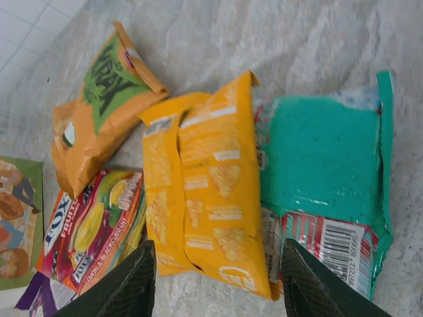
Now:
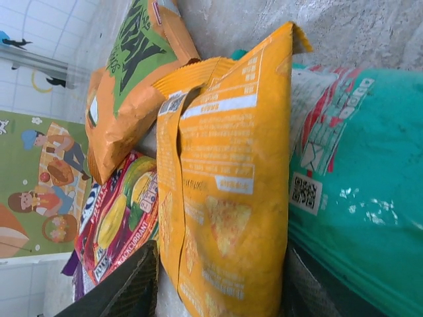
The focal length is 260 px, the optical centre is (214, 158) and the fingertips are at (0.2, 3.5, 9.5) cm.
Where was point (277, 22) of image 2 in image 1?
[218, 67]
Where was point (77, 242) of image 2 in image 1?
[44, 261]
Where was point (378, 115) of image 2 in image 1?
[285, 114]
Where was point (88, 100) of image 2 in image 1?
[55, 129]
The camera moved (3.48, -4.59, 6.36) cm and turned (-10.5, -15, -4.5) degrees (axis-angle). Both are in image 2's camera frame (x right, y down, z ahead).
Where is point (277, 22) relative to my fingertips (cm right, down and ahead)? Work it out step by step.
In image 1: (218, 67)
Lens distortion: small
Without the rotation = (218, 67) rotated by (10.5, 15, 4.5) degrees = (302, 7)
Shift in x = 302 - 277 = 25 px
Pixels from centre = 302 - 214 = 88 px
Depth = (focal length * move right - pixels from centre * move ahead) / shift = (260 * 3.48 - 88 * 6.36) / 25 = (904.8 - 559.68) / 25 = 345.12 / 25 = 13.8 cm
Right of the camera = (x - centre x) * depth / focal length = (277 - 214) * 13.8 / 260 = 3.3 cm
Down from the camera = (y - centre y) * depth / focal length = (22 - 158) * 13.8 / 260 = -7.2 cm
Offset = (right, down, depth) - fingertips = (3.3, -7.2, 13.8) - (0.2, 3.5, 9.5) = (3.1, -10.7, 4.3) cm
If I closed now, would that point be between the fingertips? no
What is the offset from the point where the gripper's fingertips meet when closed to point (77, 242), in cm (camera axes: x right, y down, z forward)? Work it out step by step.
In image 1: (44, 261)
Lens distortion: small
Without the rotation = (44, 261) rotated by (10.5, 15, 4.5) degrees = (129, 191)
Shift in x = 129 - 77 = 52 px
Pixels from centre = 129 - 214 = -85 px
Depth = (focal length * move right - pixels from centre * move ahead) / shift = (260 * 3.48 - (-85) * 6.36) / 52 = (904.8 - (-540.6)) / 52 = 1445.4 / 52 = 27.8 cm
Right of the camera = (x - centre x) * depth / focal length = (77 - 214) * 27.8 / 260 = -14.6 cm
Down from the camera = (y - centre y) * depth / focal length = (242 - 158) * 27.8 / 260 = 9.0 cm
Offset = (right, down, depth) - fingertips = (-14.6, 9.0, 27.8) - (0.2, 3.5, 9.5) = (-14.8, 5.5, 18.3) cm
If I closed now, would that point be between the fingertips? no
